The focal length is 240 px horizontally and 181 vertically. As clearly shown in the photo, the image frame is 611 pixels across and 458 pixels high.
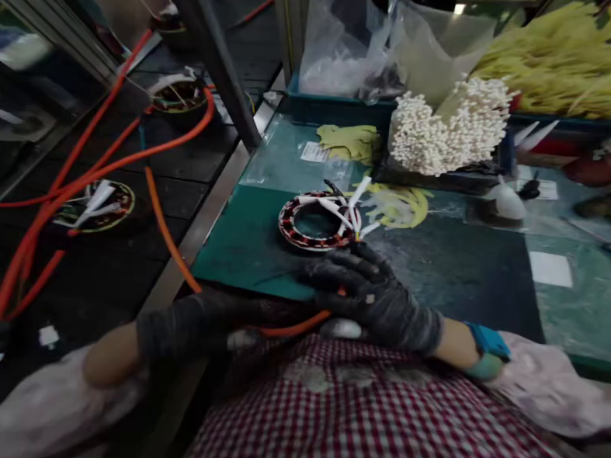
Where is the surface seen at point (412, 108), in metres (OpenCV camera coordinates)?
(0.146, -0.221, 0.326)

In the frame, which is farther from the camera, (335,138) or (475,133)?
(335,138)

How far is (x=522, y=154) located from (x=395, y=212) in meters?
0.262

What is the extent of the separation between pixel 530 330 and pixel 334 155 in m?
0.464

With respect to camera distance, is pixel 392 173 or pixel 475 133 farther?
pixel 392 173

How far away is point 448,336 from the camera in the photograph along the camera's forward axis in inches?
10.75

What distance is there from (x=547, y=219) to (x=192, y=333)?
0.563 metres

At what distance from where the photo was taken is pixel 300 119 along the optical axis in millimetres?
479

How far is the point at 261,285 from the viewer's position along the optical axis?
0.389 metres

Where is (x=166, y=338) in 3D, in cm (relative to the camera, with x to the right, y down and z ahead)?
(-14.2, 14.7, 25.2)

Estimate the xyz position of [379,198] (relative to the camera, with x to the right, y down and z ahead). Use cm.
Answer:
(12.8, -7.3, 43.2)

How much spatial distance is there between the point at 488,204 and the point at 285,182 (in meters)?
0.337

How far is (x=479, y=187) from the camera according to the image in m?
0.414

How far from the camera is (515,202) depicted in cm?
37.8

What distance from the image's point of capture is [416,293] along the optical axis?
1.248 feet

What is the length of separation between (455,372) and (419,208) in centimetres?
28.8

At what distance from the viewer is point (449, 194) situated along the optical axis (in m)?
0.438

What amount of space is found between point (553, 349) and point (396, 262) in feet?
0.623

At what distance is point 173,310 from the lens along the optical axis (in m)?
0.271

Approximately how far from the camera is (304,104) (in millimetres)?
438
